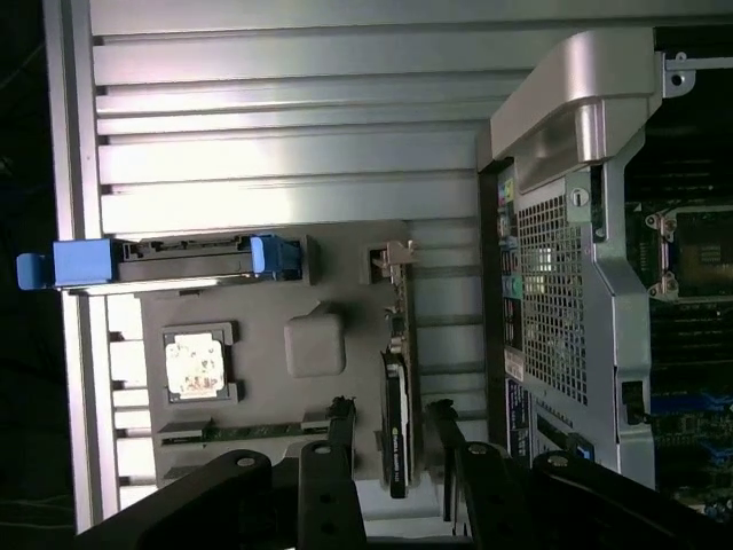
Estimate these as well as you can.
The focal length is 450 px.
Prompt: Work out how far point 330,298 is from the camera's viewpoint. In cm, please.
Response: About 36.5 cm

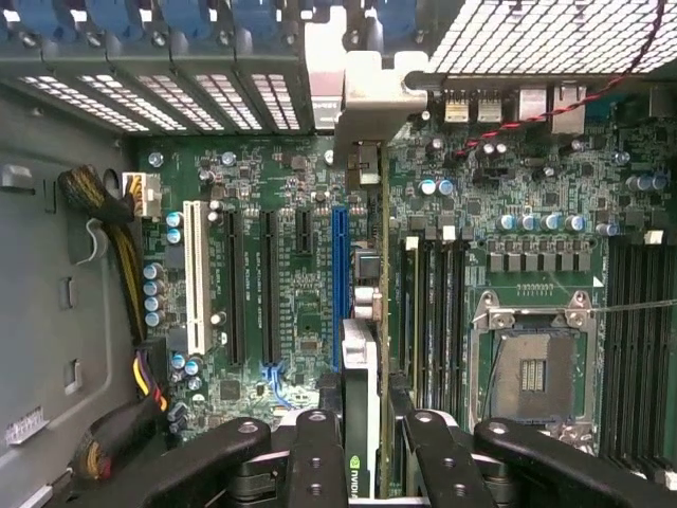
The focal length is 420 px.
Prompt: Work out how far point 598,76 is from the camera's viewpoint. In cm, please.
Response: About 20.4 cm

